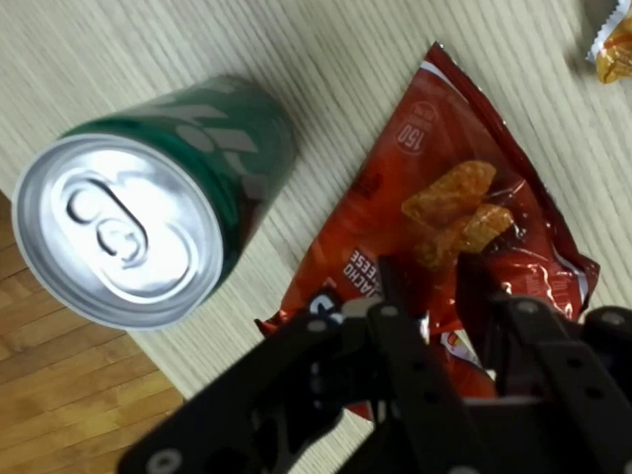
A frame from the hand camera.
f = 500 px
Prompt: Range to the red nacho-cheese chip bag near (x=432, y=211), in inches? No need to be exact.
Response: 7 inches

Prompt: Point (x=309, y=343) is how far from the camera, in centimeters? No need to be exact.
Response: 11 centimeters

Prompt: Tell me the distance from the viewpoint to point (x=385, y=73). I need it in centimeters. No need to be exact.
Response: 20 centimeters

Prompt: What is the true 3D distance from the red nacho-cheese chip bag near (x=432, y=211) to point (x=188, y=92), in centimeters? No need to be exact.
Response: 9 centimeters

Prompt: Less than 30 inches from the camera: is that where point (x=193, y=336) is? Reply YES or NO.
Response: YES

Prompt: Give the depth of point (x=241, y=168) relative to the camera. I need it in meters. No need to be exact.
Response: 0.14 meters

